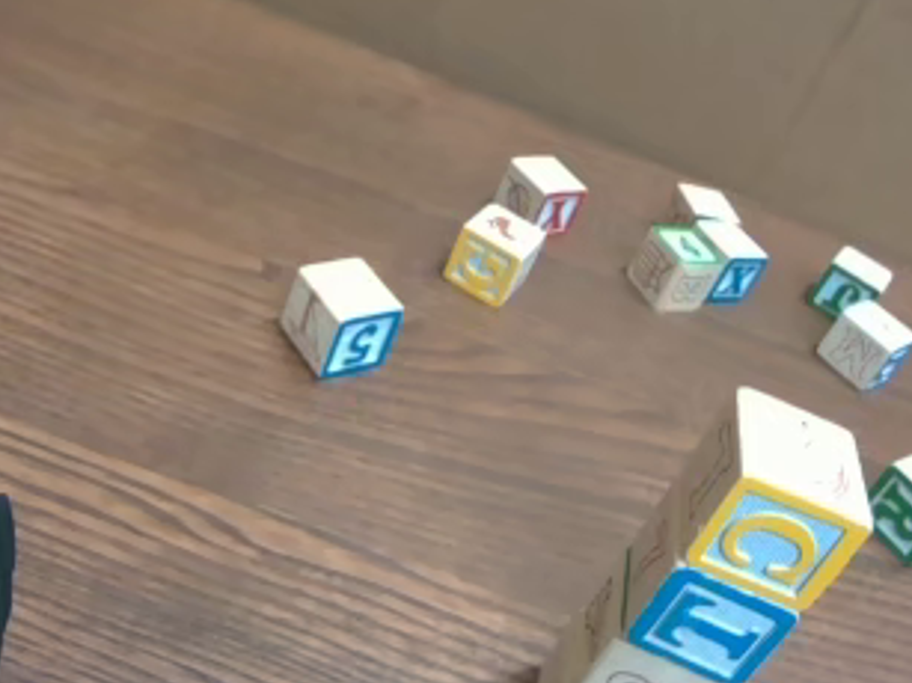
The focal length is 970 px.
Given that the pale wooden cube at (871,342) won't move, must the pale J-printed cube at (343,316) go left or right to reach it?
right
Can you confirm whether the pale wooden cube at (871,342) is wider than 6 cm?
no
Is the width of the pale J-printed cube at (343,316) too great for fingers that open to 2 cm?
yes
